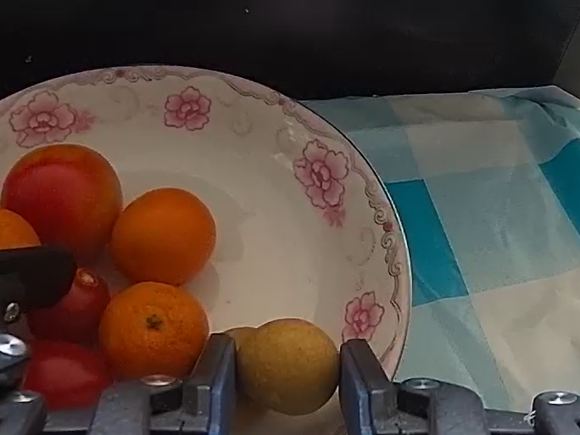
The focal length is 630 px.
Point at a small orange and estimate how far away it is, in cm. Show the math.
Position in the image: (153, 326)
Edge pixels: (99, 328), (209, 330)
Apparent span = sqrt((209 - 99)**2 + (330 - 328)**2) = 110 px
Actual span ~ 3.3 cm
Depth = focal length * actual span / apparent span = 630 * 3.3 / 110 = 18.9 cm
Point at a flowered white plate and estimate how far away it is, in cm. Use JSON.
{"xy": [309, 226], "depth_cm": 22.4}
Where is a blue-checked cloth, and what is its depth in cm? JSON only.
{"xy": [558, 269], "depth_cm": 23.0}
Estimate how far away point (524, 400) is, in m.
0.197
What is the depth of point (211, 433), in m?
0.096
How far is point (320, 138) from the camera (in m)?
0.228
